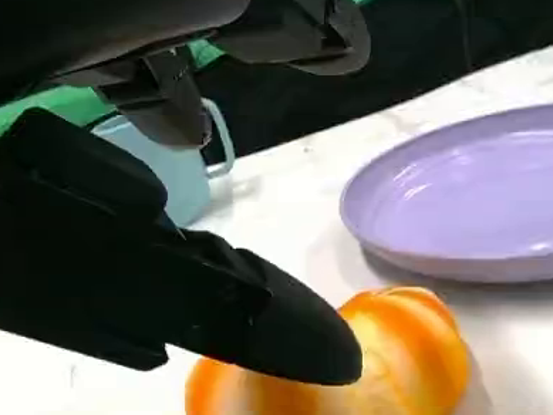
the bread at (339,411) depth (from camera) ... 17.3 cm
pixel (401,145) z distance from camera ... 39.6 cm
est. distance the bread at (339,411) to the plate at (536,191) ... 22.2 cm
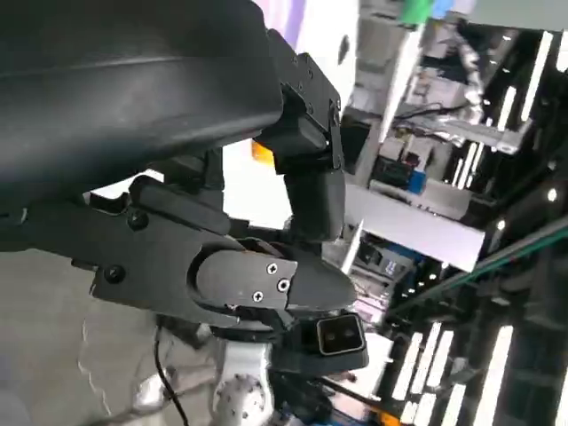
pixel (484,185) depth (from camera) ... 496.4 cm
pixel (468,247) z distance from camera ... 303.1 cm
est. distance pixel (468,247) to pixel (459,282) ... 165.9 cm
